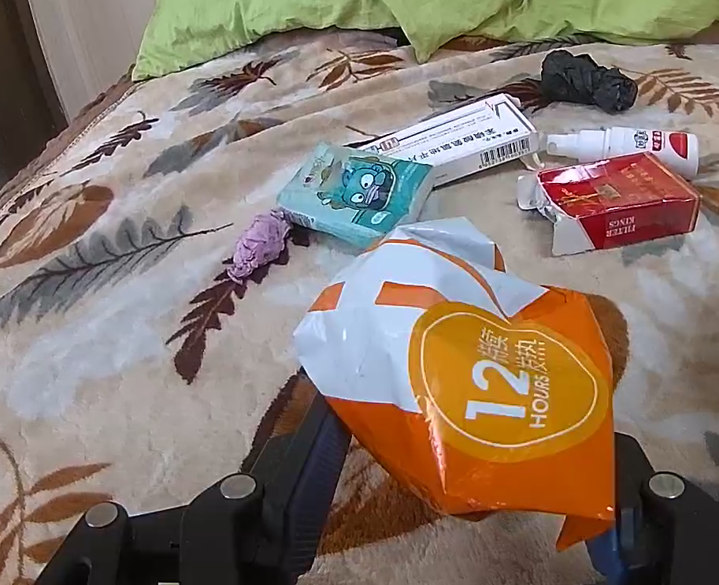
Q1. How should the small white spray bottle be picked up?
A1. Grip it gently around its body, keeping pressure off the nozzle so it doesn't spray.

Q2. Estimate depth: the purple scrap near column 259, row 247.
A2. around 242 millimetres

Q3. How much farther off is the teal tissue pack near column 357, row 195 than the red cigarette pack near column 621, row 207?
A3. around 47 millimetres

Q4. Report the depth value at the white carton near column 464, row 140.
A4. around 277 millimetres

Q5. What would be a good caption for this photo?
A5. A gripper holds up a crumpled wrapper above a bed scattered with small packages and litter.

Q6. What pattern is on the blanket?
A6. It has a print of large leaves in brown, rust and grey on a beige background.

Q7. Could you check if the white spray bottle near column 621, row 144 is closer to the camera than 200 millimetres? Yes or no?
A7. no

